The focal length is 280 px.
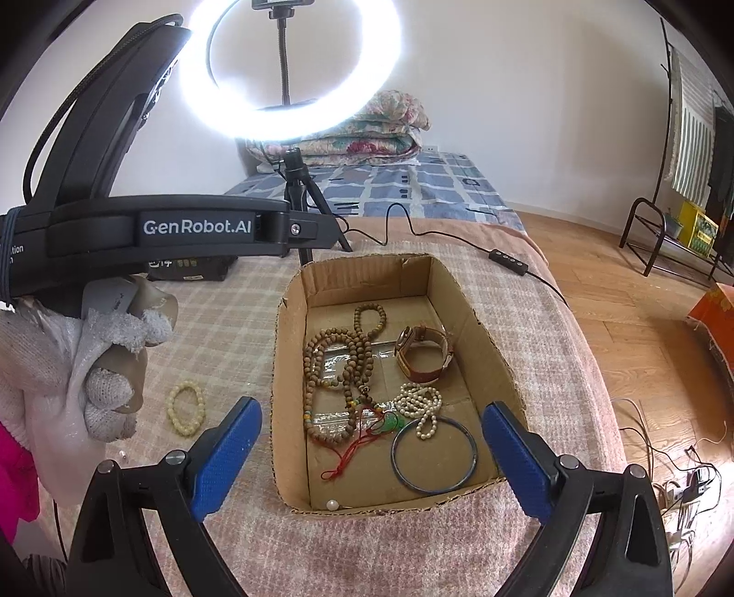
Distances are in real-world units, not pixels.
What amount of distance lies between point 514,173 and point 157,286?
173.8 centimetres

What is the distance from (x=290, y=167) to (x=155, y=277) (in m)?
0.361

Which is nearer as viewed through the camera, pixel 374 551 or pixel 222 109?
pixel 374 551

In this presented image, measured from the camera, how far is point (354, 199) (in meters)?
0.703

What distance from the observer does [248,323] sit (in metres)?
0.342

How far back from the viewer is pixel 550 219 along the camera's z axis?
4.634 ft

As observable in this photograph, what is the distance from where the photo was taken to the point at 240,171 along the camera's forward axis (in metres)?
1.019

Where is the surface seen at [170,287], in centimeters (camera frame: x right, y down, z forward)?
(-36.2, -5.9, 42.1)

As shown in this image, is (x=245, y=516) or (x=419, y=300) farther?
(x=419, y=300)

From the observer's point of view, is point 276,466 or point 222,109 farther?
point 222,109

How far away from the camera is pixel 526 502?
2.54 inches

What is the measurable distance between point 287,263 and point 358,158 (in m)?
0.796

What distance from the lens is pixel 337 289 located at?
13.51 inches

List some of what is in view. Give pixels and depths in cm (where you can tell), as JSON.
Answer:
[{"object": "dark bangle", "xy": [434, 455]}, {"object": "brown-strap watch", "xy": [425, 354], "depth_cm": 28.7}, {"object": "pearl bracelet", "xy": [420, 402]}, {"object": "cream bead bracelet", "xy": [186, 407]}, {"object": "open cardboard box", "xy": [482, 331], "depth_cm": 23.2}, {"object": "long wooden bead string", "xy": [340, 363]}]

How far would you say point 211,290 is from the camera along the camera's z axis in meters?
0.402

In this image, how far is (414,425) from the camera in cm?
22.7

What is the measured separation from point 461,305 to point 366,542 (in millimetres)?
229

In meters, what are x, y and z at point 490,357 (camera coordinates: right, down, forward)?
(0.102, 0.032, 0.219)
